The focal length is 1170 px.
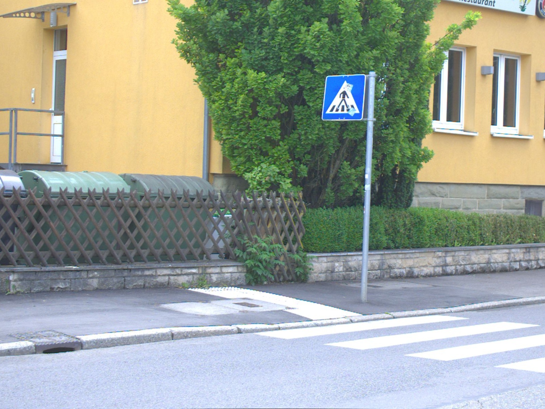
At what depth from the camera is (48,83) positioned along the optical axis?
23.0m

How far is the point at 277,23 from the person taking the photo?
1638 cm

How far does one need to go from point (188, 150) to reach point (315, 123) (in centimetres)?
325

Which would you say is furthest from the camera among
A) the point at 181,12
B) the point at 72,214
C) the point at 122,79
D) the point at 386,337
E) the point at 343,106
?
the point at 122,79

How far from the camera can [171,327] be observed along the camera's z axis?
39.4 feet

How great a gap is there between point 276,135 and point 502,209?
22.7ft

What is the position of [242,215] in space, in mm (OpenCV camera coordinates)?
(-405, 154, 15807)

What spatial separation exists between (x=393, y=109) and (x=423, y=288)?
2.71 m

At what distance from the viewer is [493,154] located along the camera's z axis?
21.9 m

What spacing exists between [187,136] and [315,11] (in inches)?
156

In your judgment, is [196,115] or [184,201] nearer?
[184,201]

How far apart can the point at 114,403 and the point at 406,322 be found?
248 inches

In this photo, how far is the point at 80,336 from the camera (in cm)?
1134

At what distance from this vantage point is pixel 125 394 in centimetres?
888

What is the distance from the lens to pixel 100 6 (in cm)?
2149

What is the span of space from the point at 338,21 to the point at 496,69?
22.1 ft

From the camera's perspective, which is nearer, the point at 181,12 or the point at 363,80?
the point at 363,80

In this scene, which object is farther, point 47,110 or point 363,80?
point 47,110

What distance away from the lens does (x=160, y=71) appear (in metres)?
19.9

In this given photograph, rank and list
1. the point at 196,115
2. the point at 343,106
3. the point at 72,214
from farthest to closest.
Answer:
the point at 196,115, the point at 343,106, the point at 72,214

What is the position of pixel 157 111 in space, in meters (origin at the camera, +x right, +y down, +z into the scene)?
(-1.95, -1.57, 19.92)

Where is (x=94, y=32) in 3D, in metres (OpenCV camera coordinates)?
(-3.31, -3.18, 21.68)

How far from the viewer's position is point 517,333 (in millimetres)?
13273
